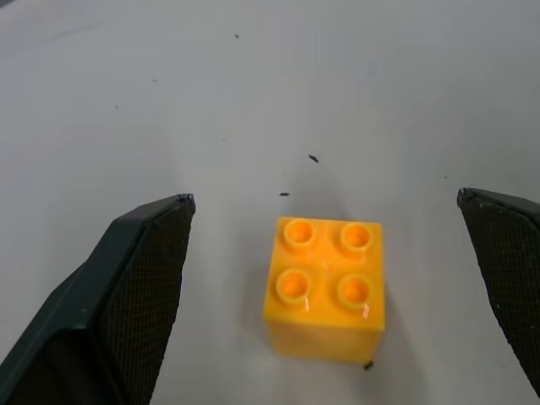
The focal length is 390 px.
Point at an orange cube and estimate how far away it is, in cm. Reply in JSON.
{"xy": [326, 289], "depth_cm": 11.2}
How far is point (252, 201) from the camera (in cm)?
17.5
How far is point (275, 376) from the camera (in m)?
0.13
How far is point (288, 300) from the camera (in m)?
0.11
